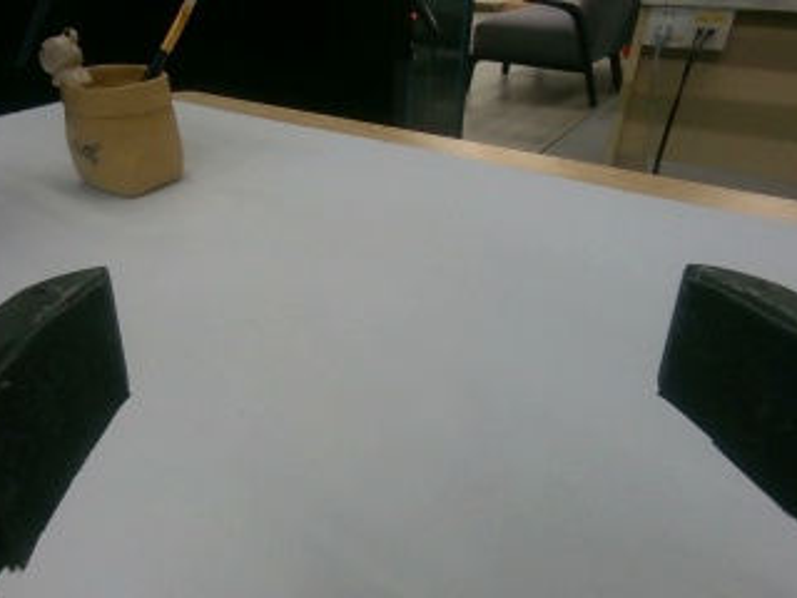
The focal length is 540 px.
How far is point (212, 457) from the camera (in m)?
0.196
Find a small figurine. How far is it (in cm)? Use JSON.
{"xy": [61, 53], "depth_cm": 35.8}
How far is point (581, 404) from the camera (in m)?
0.211
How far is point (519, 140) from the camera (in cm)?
265.3
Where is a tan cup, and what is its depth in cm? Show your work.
Pixel: (123, 138)
Endpoints: (68, 141), (175, 118)
Size in pixels = sqrt((175 - 68)^2 + (141 - 118)^2) = 109 px
Physical size: about 7.7 cm
Depth = focal length * physical size / size in pixels = 540 * 7.7 / 109 = 38.1 cm
